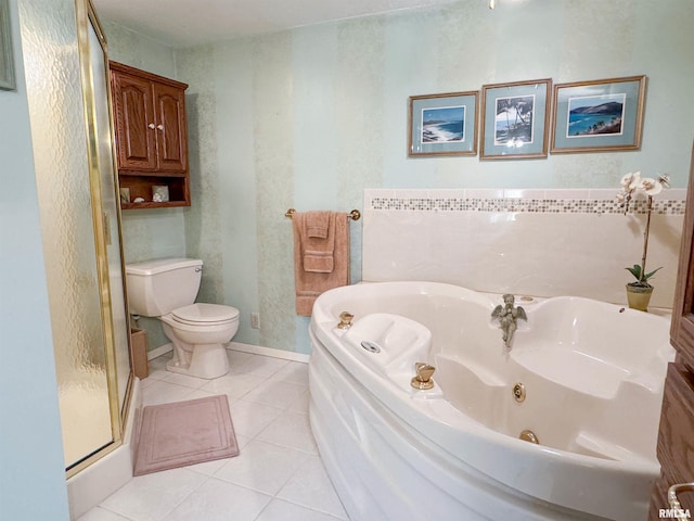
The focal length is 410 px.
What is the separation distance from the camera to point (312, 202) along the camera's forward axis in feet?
9.23

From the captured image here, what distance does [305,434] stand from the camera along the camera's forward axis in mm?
2113

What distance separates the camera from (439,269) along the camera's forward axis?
2539 millimetres

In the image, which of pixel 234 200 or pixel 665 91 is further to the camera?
pixel 234 200

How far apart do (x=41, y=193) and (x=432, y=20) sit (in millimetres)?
2155

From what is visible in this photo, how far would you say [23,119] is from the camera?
3.38ft

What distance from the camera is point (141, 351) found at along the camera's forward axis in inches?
106

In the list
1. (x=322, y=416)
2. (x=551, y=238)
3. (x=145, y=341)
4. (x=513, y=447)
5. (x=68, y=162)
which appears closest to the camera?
(x=513, y=447)

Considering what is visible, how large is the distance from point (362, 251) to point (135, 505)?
69.7 inches

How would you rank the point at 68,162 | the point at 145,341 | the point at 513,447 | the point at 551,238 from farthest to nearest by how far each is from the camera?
the point at 145,341, the point at 551,238, the point at 68,162, the point at 513,447

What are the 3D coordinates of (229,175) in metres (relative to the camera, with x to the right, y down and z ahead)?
(-0.87, -0.63, 3.04)

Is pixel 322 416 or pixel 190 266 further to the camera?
pixel 190 266

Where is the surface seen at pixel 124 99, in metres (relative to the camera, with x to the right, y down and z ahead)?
(-1.36, -0.98, 2.50)

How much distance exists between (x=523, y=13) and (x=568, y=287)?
149 centimetres

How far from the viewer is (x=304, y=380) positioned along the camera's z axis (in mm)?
2732

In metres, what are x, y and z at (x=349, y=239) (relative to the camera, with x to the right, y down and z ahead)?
(0.02, -0.14, 2.73)

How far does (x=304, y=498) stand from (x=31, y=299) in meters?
1.24

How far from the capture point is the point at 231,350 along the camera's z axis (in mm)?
3242

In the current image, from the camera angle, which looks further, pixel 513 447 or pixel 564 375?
pixel 564 375

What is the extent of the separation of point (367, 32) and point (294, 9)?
0.45 meters

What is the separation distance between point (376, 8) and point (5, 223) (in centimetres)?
222

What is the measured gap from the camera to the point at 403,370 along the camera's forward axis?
137 centimetres

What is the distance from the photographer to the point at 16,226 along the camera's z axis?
1.02 meters
